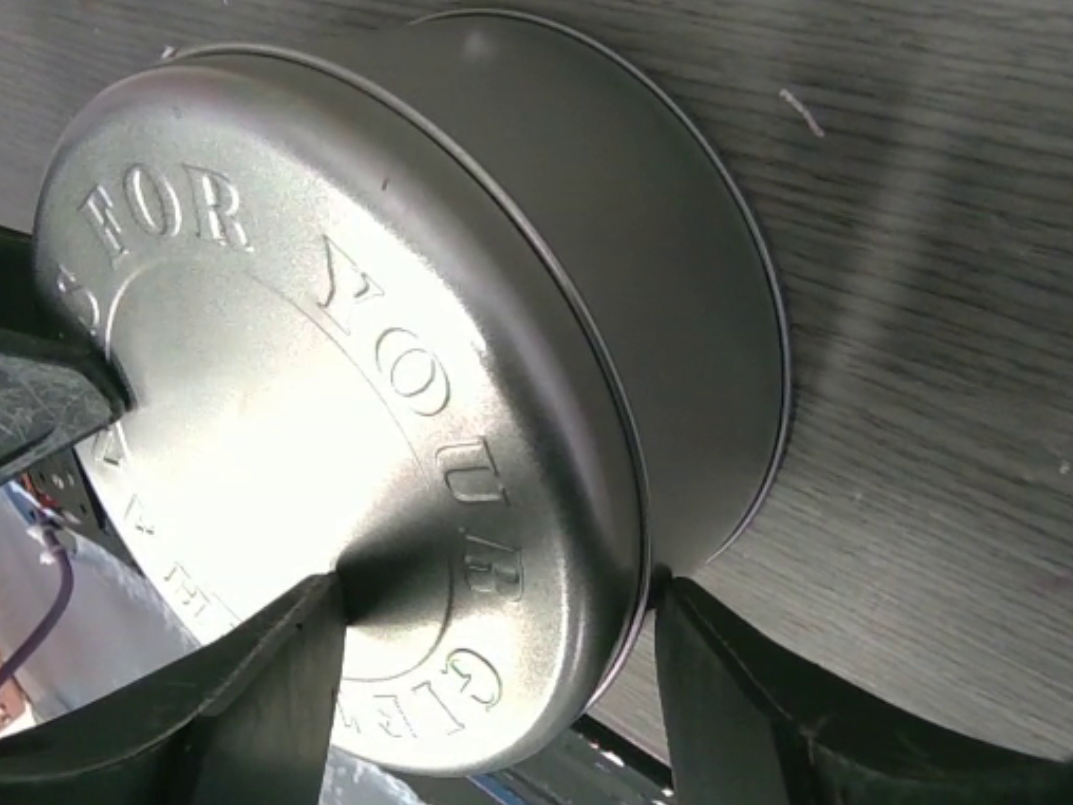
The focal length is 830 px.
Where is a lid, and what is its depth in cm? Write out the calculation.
Position in the image: (374, 400)
Edge pixels: (143, 74), (536, 748)
Size in the image = √((536 - 143)² + (748 - 74)²) = 780 px
Actual size ≈ 11.9 cm
Depth = focal length × actual size / size in the image = 830 × 11.9 / 780 = 12.7 cm
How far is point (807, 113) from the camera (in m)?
0.127
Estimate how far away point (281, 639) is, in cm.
10.9
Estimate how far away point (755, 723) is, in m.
0.086
